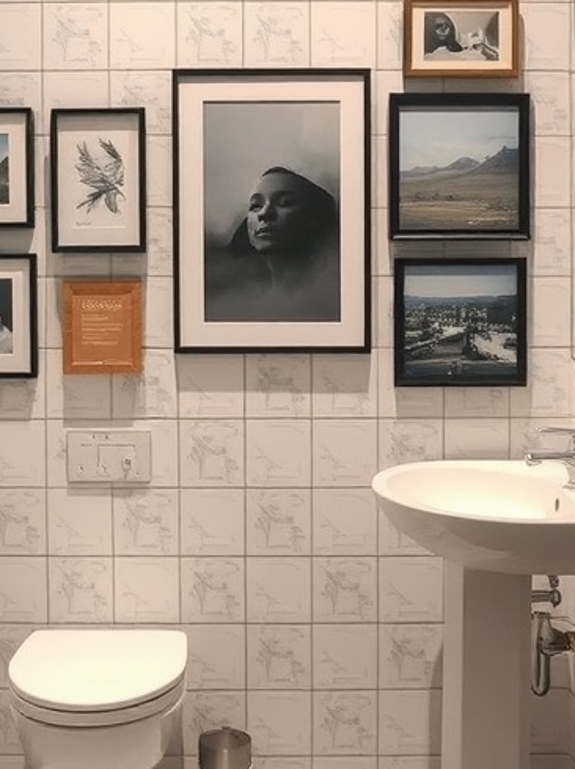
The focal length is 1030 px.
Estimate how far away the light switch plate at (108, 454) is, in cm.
258.8
